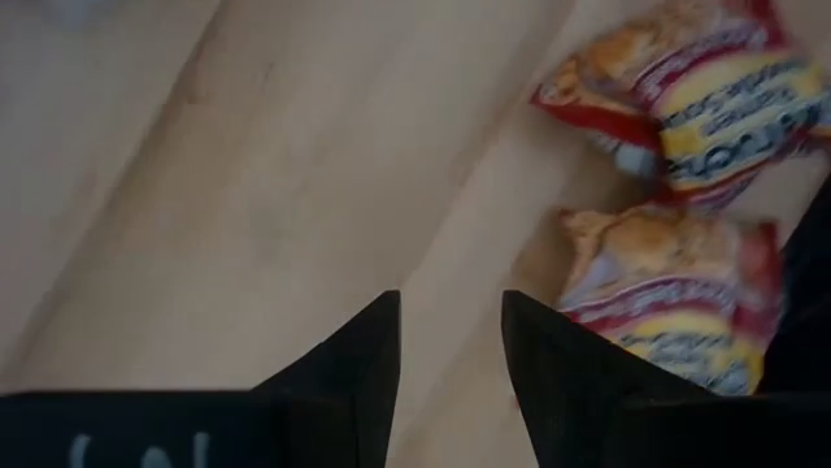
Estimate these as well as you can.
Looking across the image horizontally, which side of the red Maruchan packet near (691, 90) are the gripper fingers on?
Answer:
Left.
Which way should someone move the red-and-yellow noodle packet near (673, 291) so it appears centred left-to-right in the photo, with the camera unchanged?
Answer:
Left.
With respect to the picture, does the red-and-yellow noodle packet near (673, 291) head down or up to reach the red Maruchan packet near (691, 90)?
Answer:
Up.
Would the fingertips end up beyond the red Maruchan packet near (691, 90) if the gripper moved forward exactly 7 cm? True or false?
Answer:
False.
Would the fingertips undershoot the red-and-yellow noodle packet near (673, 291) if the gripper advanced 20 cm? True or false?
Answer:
False.
